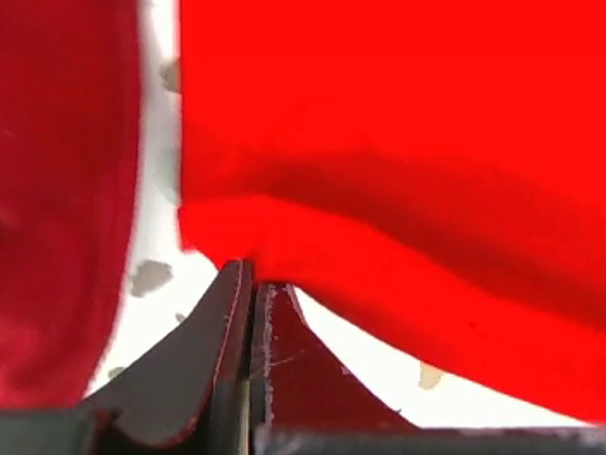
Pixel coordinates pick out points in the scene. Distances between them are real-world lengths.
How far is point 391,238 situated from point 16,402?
0.127 m

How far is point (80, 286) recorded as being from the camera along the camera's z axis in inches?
7.85

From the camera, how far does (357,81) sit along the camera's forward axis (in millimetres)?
217

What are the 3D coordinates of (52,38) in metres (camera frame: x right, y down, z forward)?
(-0.068, -0.051, 0.177)

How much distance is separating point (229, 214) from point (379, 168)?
2.15 inches

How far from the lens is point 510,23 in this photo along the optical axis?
20.3 cm

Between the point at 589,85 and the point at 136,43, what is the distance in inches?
5.73

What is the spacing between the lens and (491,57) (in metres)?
0.209

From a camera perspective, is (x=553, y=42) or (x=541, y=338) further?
(x=541, y=338)

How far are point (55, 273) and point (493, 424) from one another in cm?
17.6

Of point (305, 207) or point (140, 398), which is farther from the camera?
point (305, 207)

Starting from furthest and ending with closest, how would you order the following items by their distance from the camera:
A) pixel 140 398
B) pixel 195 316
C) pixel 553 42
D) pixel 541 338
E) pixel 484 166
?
pixel 541 338
pixel 484 166
pixel 553 42
pixel 195 316
pixel 140 398

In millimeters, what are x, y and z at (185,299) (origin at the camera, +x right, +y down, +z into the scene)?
(-47, 28, 269)

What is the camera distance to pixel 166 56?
0.732 ft

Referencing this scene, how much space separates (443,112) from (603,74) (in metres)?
0.050

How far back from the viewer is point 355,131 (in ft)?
0.733

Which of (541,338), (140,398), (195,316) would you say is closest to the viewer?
(140,398)

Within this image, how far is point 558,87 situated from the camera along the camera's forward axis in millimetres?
210

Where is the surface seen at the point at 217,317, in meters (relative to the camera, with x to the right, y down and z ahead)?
(-0.014, 0.014, 0.109)

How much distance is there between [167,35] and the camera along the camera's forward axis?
0.220 m

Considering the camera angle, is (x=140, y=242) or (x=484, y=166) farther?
(x=140, y=242)

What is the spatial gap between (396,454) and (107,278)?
0.615ft

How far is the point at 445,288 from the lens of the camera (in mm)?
242
